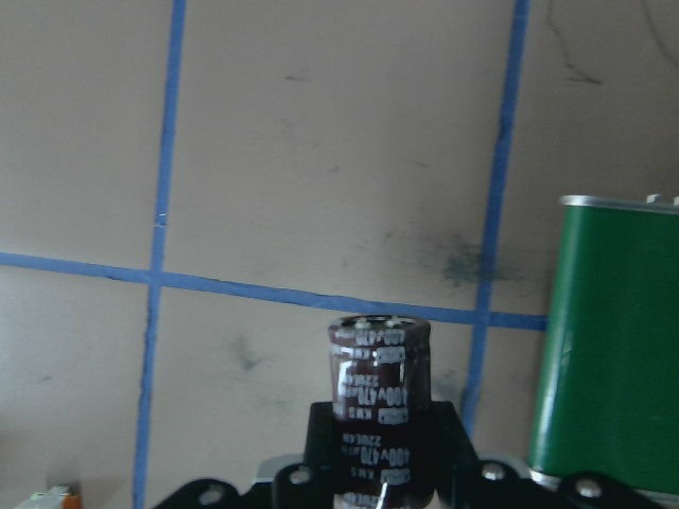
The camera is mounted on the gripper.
Is point [657, 218] or is point [245, 243] the farther one from the camera? point [245, 243]
Which one is closer up, point [260, 221] or point [435, 448]? point [435, 448]
If you stretched a string from point [435, 448] straight to point [260, 221], how long would it be? Report lengths in centimeters. Just the number. 24.6
